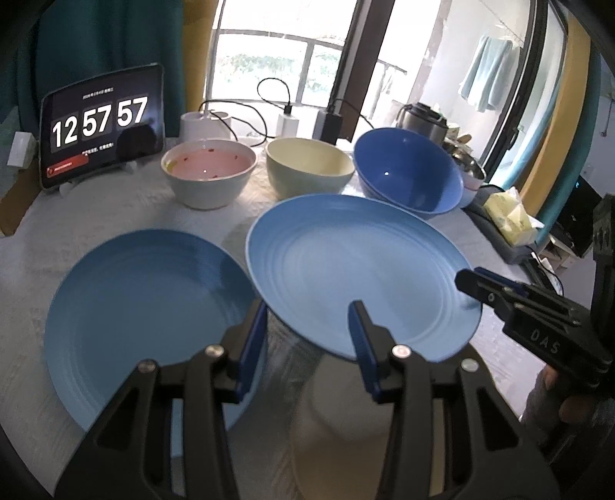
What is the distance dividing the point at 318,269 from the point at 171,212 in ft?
0.62

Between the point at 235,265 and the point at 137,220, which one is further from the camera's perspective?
the point at 137,220

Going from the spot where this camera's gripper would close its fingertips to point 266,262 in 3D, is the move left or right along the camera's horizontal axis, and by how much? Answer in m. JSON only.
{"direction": "left", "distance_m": 0.028}

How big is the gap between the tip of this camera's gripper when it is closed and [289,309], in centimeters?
2.6

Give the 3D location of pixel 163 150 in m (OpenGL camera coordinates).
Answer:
(-0.243, 0.165, -0.324)

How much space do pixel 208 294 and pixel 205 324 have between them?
2.8 centimetres

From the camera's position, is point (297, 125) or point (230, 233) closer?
point (230, 233)

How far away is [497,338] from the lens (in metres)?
0.21

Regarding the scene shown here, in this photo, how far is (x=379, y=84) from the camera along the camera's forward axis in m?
1.79

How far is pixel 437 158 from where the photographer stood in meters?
0.31

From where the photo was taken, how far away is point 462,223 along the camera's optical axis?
0.38 meters

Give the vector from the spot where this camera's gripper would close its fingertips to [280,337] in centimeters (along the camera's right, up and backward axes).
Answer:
(-2.0, -3.7, -4.7)

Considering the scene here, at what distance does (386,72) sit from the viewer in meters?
1.70

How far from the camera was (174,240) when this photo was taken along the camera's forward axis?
19.4 cm

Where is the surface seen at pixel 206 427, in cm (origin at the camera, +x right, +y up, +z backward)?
(-2.6, -4.8, -4.5)

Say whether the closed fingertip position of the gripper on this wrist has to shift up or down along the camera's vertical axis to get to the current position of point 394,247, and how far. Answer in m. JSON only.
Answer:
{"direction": "up", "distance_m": 0.035}

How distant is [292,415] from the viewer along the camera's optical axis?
13.5 cm

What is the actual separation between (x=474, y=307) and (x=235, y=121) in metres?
0.48

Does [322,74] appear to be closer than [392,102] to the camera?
Yes

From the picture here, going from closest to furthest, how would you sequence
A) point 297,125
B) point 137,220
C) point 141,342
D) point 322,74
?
point 141,342
point 137,220
point 297,125
point 322,74

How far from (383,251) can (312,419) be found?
0.16 metres

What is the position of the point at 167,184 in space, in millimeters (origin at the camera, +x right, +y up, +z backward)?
(-193, 88, -279)

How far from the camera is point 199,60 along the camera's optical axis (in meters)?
0.28

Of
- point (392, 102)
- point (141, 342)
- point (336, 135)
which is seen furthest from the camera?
point (392, 102)

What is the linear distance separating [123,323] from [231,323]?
9.5 cm

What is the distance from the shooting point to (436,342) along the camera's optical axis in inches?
5.20

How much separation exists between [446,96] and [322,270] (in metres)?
2.67
